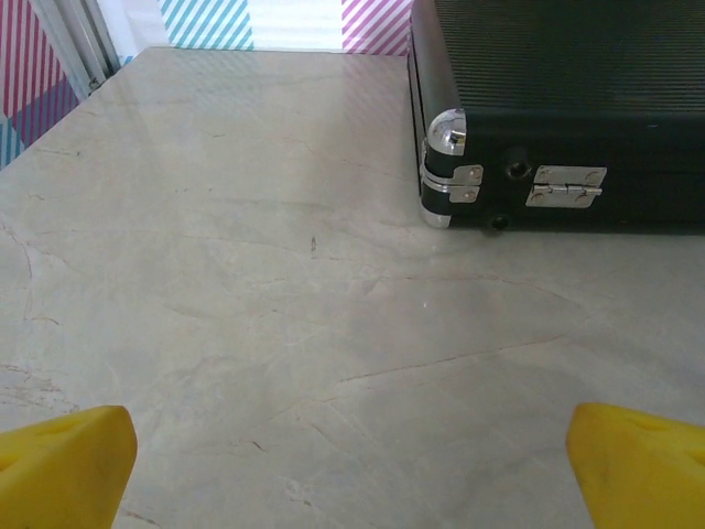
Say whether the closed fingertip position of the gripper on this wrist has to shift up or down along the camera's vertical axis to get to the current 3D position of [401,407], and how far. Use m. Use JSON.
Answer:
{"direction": "down", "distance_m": 0.020}

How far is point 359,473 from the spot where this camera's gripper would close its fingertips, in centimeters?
7.0

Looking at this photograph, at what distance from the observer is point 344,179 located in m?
0.273

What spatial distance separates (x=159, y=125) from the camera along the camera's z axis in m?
0.326

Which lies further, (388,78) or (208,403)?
(388,78)

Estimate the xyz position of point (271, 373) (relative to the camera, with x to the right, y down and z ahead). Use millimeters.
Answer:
(-31, 44, 180)

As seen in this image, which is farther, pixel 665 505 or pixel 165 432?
pixel 165 432

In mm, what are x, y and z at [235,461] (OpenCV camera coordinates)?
(-40, 70, 155)

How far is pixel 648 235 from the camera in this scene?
0.233m

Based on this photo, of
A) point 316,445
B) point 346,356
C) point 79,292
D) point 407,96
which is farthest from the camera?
point 407,96

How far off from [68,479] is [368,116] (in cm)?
30.3

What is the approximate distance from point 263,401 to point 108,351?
0.247ft

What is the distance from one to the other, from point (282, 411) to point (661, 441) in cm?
12.7

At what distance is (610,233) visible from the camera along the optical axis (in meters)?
0.234

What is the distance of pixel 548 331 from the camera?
192mm

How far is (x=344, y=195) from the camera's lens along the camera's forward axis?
26.2 centimetres

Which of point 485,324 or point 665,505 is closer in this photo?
point 665,505

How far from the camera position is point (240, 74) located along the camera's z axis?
38.5cm

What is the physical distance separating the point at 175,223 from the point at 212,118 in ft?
0.403

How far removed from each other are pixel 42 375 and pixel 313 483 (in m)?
0.124

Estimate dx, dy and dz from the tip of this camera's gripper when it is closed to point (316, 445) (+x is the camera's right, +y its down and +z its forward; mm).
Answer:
(-12, 31, 66)

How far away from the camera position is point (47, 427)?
80 mm

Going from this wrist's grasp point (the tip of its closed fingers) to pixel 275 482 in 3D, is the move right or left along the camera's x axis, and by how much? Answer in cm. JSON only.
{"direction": "left", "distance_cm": 2.5}

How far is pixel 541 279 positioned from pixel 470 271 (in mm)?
34

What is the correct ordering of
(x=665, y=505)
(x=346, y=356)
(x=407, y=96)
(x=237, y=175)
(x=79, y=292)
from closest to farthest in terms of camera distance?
1. (x=665, y=505)
2. (x=346, y=356)
3. (x=79, y=292)
4. (x=237, y=175)
5. (x=407, y=96)

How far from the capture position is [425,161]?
0.701 feet

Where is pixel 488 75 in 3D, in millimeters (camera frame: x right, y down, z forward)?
(74, -99, 223)
